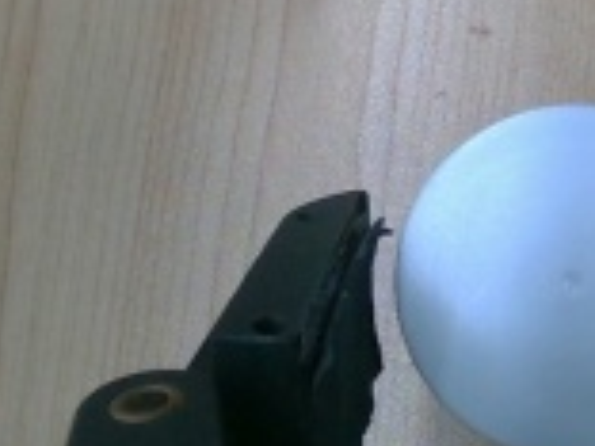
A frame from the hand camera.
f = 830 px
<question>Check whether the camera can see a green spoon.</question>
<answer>no</answer>
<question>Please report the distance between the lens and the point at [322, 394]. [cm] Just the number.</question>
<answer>7.8</answer>
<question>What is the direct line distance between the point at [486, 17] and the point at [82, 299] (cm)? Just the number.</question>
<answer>9.2</answer>
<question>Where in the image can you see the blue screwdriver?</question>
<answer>blue screwdriver not visible</answer>
